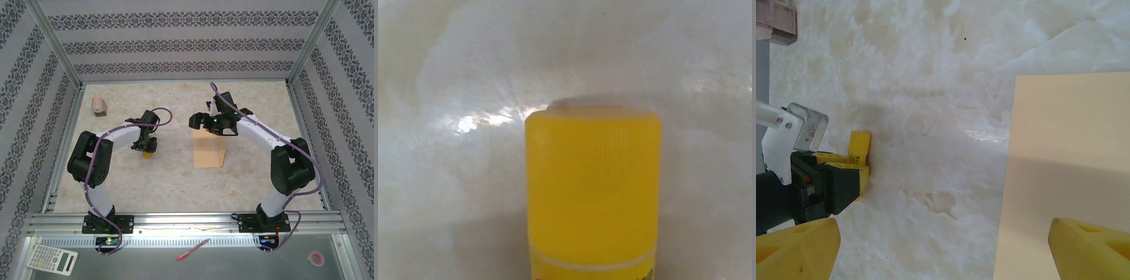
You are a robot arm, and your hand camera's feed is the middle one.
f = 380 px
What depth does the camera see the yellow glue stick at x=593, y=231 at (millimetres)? I'd say 62 millimetres.
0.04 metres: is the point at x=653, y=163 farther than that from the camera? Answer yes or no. yes
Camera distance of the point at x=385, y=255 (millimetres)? Maybe 95 millimetres.
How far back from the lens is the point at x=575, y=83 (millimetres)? 83 millimetres, roughly.
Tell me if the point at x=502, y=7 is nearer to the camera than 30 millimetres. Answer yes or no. no
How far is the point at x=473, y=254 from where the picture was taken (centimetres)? The camera is 9.3 centimetres from the point at x=473, y=254.
